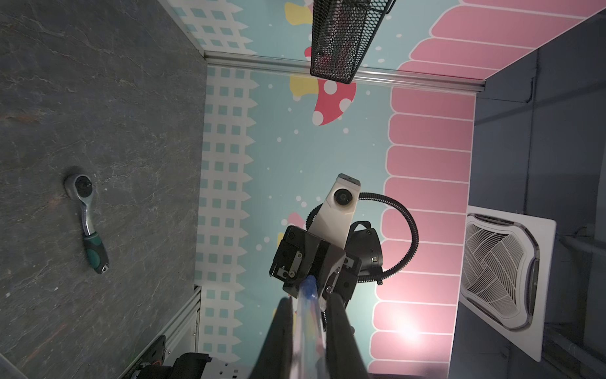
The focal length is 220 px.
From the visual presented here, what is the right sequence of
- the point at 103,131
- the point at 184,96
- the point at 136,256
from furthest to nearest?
the point at 184,96 → the point at 136,256 → the point at 103,131

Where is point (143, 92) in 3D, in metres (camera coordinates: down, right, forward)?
(-0.178, -0.313, 0.433)

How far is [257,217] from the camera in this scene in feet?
2.531

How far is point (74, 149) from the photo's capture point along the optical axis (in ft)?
1.030

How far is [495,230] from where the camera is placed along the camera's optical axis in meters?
1.923

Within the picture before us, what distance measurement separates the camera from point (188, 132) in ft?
2.025

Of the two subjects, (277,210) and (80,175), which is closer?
(80,175)

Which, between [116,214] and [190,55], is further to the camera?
[190,55]

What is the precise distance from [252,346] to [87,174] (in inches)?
28.70

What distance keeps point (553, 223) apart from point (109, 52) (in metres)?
2.411

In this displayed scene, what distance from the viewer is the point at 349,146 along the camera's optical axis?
766 millimetres

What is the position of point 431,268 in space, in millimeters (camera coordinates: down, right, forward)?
(265, 462, 785)

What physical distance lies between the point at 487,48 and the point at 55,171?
94.5 centimetres

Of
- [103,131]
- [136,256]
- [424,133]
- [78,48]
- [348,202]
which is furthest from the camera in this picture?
[424,133]

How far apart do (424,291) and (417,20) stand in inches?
31.09

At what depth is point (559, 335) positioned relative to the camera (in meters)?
1.490

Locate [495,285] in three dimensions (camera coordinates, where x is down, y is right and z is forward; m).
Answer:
(0.771, 1.645, 1.856)

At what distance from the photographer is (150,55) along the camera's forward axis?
1.450ft

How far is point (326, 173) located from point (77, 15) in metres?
0.633

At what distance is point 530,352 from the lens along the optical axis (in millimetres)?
1545

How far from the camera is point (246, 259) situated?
77.9cm

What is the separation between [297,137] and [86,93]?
0.532 m

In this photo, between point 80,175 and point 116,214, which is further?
point 116,214
